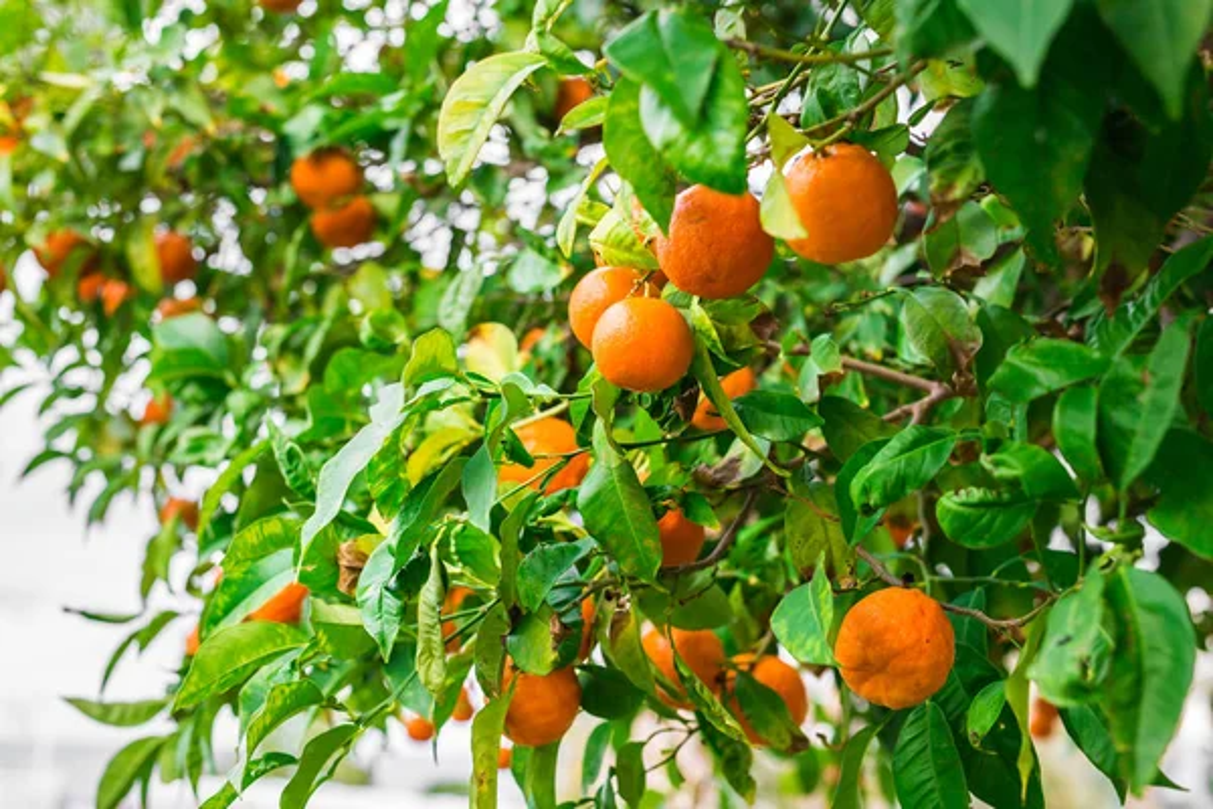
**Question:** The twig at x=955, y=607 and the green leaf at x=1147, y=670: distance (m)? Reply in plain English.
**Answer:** Going straight from the twig at x=955, y=607 to the green leaf at x=1147, y=670 covers 0.276m.

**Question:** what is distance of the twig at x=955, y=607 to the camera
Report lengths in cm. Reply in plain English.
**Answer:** Looking through the camera, the twig at x=955, y=607 is about 110.9cm away.

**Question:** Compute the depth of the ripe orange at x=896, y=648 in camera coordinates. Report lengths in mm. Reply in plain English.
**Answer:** The ripe orange at x=896, y=648 sits 1050mm from the camera.

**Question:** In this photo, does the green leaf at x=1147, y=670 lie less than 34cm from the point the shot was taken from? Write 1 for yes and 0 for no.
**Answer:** 0

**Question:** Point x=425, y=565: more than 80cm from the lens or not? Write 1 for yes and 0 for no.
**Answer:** 1

